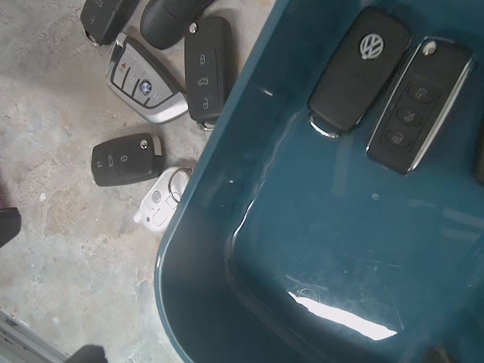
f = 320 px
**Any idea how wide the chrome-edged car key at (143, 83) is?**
~4.2 cm.

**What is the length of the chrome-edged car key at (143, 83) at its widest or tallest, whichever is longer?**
~7.3 cm.

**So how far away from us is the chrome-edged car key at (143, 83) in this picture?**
~24.9 cm.

